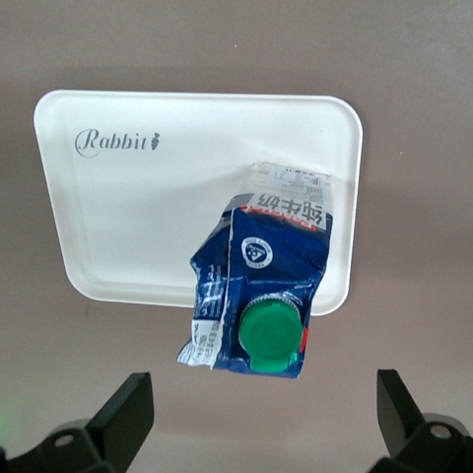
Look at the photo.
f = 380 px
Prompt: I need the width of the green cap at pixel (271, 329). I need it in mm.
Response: 30

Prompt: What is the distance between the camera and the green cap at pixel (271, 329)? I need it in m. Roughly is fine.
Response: 0.18

